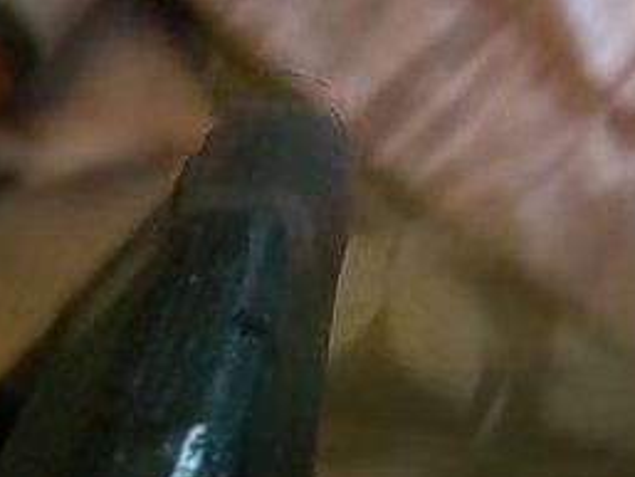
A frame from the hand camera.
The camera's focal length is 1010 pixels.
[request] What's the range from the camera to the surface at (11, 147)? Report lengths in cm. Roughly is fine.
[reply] Depth: 29 centimetres.
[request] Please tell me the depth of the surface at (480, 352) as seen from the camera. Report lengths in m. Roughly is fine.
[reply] The camera is 0.29 metres from the surface at (480, 352).
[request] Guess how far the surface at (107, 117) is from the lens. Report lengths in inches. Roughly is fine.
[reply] 11 inches from the camera.
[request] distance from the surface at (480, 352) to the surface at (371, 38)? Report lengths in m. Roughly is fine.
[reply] Best guess: 0.10 metres.
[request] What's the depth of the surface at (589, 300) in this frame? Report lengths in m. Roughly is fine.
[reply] Maybe 0.26 metres.
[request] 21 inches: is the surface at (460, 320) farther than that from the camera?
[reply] no
